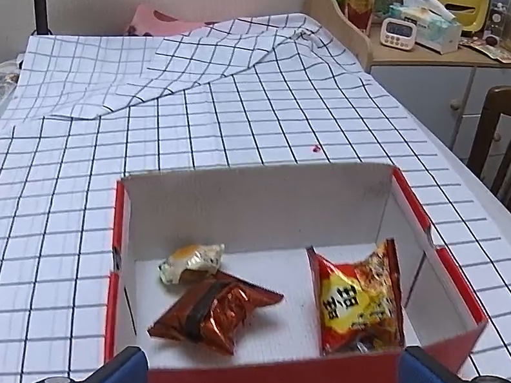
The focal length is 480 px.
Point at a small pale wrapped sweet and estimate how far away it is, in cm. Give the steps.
Location: (191, 260)
Edge pixels: (158, 273), (224, 251)
Apparent size = √((224 - 158)² + (273 - 251)²) = 70 px
Physical size ≈ 6.9 cm
Depth = focal length · physical size / apparent size = 480 · 6.9 / 70 = 47.3 cm
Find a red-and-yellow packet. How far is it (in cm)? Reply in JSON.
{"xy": [359, 302], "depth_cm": 40.7}
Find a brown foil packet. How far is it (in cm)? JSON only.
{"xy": [217, 312], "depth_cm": 40.1}
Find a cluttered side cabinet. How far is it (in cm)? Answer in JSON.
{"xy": [420, 95], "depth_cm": 102.1}
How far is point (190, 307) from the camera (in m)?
0.405
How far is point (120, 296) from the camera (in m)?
0.364
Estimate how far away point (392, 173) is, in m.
0.487
